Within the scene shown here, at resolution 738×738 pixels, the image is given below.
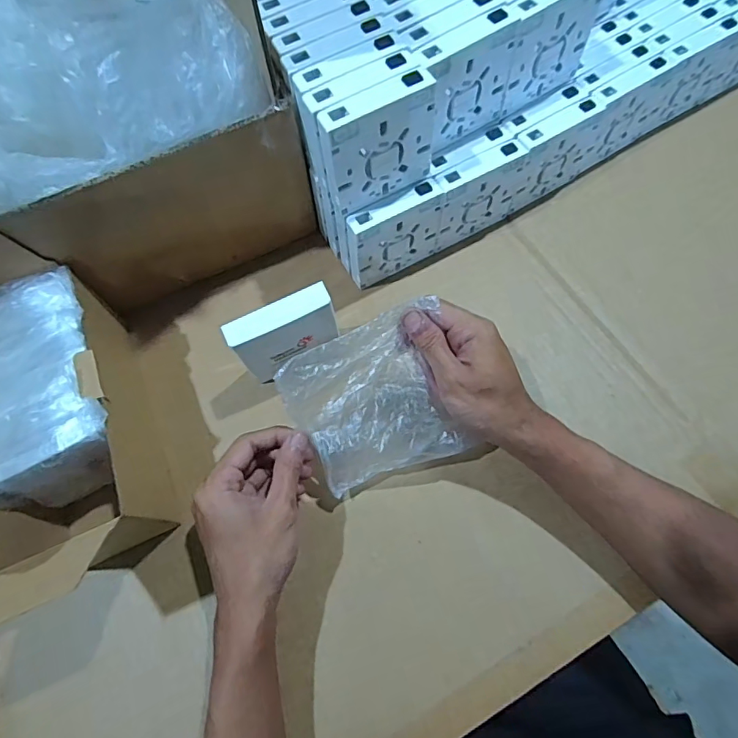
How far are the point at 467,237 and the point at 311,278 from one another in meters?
0.163

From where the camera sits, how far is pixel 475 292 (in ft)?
1.512

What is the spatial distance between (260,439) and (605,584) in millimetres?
283

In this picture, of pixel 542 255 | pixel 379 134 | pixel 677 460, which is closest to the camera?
pixel 379 134

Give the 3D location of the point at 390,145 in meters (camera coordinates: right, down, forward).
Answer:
(0.016, -0.167, 0.358)

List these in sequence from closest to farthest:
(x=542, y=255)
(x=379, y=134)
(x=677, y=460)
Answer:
(x=379, y=134)
(x=677, y=460)
(x=542, y=255)

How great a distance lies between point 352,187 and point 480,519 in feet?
0.932

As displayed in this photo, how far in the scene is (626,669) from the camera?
1.452ft

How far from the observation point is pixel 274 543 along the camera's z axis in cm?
32.0

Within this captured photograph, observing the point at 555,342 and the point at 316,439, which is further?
the point at 555,342

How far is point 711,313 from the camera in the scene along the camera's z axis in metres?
0.447

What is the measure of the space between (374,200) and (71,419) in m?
0.285

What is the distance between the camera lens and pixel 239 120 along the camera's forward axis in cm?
35.5

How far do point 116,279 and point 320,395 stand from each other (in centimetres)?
22.6

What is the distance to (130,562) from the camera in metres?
0.379

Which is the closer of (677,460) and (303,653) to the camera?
(303,653)

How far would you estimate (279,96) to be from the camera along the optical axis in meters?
0.358

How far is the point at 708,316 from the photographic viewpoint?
0.448 meters

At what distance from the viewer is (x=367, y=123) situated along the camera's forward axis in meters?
0.333

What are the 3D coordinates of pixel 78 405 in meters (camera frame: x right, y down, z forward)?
(-0.203, 0.025, 0.327)

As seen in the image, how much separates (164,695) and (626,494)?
0.363 meters

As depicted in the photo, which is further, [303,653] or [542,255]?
[542,255]

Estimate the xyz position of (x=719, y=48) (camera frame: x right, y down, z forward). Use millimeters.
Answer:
(335, -306, 466)
